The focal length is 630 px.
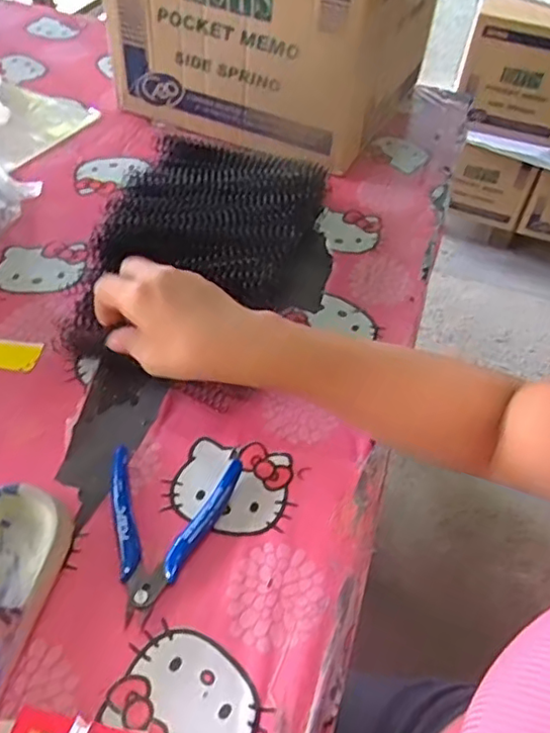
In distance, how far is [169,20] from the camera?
680 millimetres

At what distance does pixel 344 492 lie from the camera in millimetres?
438

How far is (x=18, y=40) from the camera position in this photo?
0.946 m

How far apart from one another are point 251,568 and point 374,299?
0.282m

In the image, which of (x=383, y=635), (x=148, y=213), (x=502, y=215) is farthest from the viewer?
(x=502, y=215)

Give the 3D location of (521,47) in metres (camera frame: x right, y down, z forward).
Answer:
(0.607, -0.787, 1.536)

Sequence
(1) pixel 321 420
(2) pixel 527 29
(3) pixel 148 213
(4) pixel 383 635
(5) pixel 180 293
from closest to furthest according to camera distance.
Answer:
(5) pixel 180 293 → (1) pixel 321 420 → (3) pixel 148 213 → (4) pixel 383 635 → (2) pixel 527 29

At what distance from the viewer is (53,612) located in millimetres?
378

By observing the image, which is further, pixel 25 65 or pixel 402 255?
pixel 25 65

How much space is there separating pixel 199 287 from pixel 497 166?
1636 mm

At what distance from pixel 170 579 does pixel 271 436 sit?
13.0 cm

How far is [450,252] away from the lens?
204.2cm

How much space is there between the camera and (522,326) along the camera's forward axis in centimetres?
179.0

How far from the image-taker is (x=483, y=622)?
52.31 inches

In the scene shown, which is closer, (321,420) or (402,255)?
(321,420)

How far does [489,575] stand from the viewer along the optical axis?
1.319 metres

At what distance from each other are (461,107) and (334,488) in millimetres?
619

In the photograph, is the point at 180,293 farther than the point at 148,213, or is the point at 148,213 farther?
the point at 148,213

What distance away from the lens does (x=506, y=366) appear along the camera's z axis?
174.7cm

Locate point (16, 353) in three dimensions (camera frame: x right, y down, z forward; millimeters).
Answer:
(-207, -10, 510)

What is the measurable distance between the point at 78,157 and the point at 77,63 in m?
0.272

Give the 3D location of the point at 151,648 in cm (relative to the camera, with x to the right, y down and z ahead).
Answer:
(-7.2, 16.4, 36.6)

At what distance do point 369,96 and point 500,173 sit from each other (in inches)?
50.08
